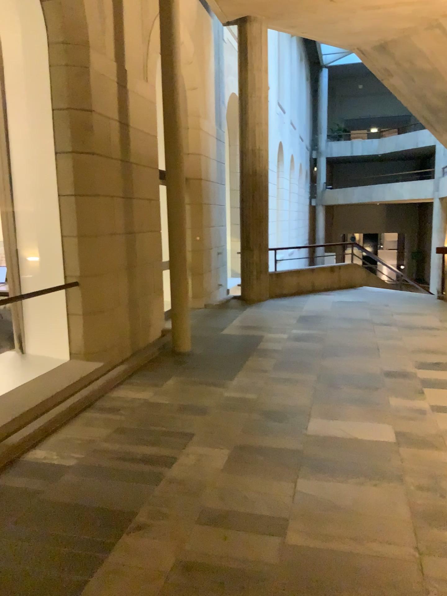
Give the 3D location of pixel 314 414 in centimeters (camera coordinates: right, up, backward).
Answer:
(70, -94, -380)

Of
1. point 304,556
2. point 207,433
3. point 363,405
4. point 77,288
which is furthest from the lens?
point 77,288

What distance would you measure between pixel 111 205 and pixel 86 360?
1.58 meters

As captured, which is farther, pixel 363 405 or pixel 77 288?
pixel 77 288

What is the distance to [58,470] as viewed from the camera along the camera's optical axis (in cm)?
301

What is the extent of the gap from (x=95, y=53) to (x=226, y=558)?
435 cm

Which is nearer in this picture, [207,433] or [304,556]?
[304,556]

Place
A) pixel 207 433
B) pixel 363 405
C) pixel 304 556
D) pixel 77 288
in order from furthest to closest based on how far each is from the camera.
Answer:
pixel 77 288 > pixel 363 405 > pixel 207 433 > pixel 304 556

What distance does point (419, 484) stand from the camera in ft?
9.16

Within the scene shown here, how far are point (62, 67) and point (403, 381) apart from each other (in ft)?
13.9

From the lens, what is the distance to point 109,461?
10.2 feet

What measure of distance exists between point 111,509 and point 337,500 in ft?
3.91

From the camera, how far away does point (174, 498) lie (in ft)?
8.83

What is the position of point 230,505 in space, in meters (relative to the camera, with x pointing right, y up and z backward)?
(0.04, -1.12, -2.62)

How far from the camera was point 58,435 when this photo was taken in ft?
11.5

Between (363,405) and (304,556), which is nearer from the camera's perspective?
(304,556)

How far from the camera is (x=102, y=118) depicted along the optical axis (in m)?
4.77

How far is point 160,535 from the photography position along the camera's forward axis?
237 centimetres

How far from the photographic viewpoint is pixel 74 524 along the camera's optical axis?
2479 millimetres

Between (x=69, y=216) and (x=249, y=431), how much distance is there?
270 cm

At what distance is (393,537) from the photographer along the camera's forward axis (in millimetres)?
2336

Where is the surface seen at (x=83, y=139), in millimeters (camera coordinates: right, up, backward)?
(-1323, 1447, -4742)

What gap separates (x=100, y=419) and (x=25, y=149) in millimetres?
2601
